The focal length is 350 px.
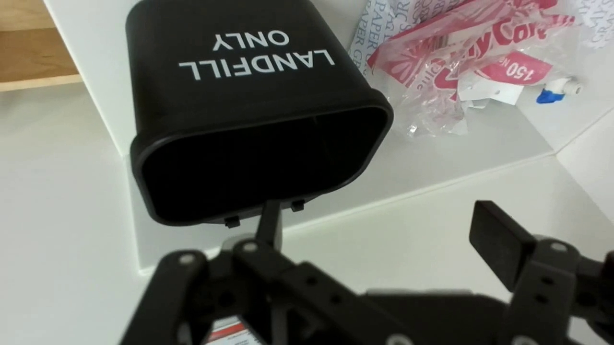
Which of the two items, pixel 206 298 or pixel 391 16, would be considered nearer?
pixel 206 298

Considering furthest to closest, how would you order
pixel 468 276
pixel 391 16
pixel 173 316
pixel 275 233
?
1. pixel 468 276
2. pixel 391 16
3. pixel 275 233
4. pixel 173 316

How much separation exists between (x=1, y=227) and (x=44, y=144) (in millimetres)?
98

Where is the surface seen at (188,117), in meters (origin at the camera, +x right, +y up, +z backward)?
(-0.073, 0.034, -0.212)

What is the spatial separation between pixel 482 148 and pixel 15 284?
604 millimetres

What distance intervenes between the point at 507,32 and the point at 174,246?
0.395m

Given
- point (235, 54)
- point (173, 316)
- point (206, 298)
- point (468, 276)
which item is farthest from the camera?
point (468, 276)

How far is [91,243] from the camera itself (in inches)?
14.84

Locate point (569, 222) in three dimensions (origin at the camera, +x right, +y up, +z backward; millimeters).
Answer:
(376, -70, -510)

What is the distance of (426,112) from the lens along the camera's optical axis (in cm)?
37.5

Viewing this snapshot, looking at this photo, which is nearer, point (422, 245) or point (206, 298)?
point (206, 298)

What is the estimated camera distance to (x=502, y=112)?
57.6 cm

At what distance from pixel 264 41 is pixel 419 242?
1.056 feet

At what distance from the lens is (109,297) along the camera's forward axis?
35.9 centimetres

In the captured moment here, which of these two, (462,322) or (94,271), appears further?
(94,271)

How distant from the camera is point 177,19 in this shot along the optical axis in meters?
0.268

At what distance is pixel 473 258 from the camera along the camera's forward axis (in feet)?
1.512

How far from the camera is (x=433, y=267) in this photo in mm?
447

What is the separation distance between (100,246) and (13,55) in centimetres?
21.4

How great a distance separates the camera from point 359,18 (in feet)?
1.217

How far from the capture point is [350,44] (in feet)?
1.300

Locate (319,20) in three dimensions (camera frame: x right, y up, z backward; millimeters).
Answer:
(9, 132, -303)

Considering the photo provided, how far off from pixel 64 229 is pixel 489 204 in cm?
41.1
